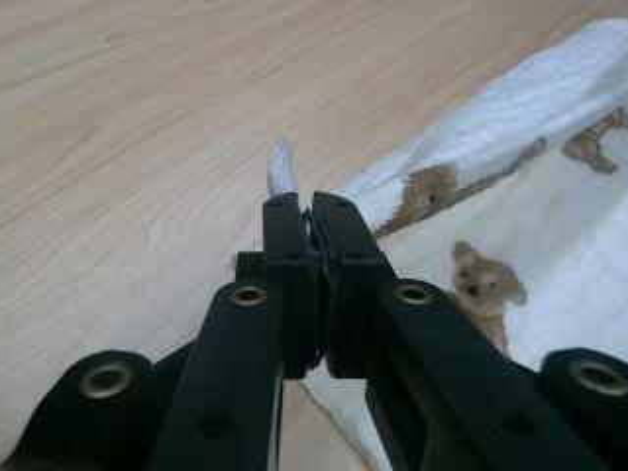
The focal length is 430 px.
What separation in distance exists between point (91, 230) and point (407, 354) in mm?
172

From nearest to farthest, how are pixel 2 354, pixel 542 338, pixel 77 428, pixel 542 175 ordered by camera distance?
pixel 77 428 < pixel 2 354 < pixel 542 338 < pixel 542 175

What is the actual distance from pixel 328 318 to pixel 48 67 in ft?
0.812

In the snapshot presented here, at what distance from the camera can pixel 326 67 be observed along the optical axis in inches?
10.67

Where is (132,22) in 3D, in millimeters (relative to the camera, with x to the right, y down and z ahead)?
(-119, -140, 268)

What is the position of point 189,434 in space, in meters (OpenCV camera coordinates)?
(-0.015, 0.023, 0.049)

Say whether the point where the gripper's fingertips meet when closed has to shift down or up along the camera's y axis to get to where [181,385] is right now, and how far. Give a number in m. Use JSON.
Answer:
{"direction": "down", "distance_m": 0.018}

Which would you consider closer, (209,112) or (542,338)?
(542,338)

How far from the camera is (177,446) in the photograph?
0.047m

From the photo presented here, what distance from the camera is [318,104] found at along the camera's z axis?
0.253 metres

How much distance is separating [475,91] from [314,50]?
106 millimetres

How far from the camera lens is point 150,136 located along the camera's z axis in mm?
223

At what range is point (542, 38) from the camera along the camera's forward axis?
0.321 m

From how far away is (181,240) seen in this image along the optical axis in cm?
19.5

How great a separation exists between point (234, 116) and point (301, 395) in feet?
0.504

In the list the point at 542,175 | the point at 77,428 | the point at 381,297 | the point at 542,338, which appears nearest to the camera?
the point at 77,428

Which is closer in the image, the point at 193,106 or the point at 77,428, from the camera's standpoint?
the point at 77,428

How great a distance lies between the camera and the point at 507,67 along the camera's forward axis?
29.7 centimetres

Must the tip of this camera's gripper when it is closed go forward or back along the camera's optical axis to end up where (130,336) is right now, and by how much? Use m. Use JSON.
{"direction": "forward", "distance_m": 0.057}

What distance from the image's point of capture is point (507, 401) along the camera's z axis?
5.5 centimetres

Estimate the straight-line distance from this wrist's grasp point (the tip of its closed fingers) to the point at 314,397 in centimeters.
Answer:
8.5

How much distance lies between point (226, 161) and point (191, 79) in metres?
0.067

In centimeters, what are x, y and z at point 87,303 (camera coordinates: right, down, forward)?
(-9.7, 2.9, 17.3)

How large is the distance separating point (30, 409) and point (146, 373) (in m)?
0.130

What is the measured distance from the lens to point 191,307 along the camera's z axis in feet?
0.589

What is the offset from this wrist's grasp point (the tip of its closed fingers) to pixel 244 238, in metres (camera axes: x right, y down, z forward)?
(-0.033, -0.001, 0.089)

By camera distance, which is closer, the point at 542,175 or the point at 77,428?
the point at 77,428
